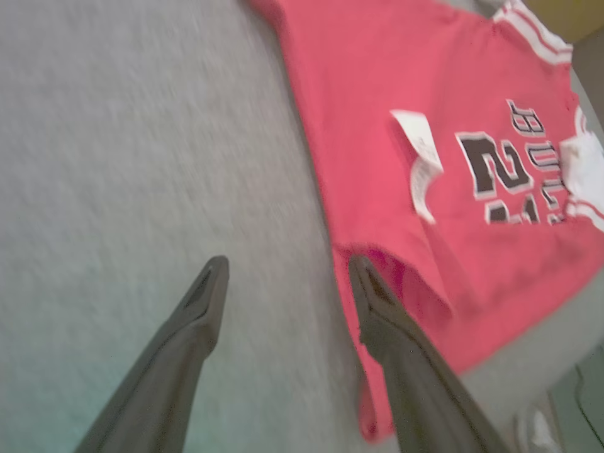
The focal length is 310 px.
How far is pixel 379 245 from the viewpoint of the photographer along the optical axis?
5.29 inches

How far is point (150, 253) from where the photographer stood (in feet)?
0.35

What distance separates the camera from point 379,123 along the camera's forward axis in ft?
0.57

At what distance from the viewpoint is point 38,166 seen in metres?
0.10

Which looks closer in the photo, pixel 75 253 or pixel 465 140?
pixel 75 253

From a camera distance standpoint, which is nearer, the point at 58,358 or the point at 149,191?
the point at 58,358

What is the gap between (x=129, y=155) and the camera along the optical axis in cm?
11.2

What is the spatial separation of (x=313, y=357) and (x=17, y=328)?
0.346 ft

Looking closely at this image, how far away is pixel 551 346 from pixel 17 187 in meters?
0.35

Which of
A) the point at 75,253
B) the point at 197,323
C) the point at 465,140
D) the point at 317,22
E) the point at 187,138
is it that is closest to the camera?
the point at 197,323

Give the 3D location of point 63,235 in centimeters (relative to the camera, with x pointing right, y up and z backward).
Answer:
(-7.8, -0.3, -9.5)

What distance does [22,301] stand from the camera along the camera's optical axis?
0.09 m

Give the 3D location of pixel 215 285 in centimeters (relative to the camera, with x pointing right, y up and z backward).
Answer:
(-2.5, -1.7, -8.8)

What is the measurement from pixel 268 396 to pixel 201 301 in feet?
0.20

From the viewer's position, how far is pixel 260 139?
0.464 feet

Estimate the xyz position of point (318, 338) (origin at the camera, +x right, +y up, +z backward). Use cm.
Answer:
(0.7, -5.0, -13.4)

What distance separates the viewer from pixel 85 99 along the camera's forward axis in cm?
10.9

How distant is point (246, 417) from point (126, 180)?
0.10 meters

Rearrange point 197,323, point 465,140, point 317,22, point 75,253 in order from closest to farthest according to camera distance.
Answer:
point 197,323, point 75,253, point 317,22, point 465,140

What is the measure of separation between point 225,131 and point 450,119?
154 mm

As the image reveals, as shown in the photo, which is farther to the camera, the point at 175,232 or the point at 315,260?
the point at 315,260

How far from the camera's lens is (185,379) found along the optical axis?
0.07 metres

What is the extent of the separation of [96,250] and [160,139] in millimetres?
49
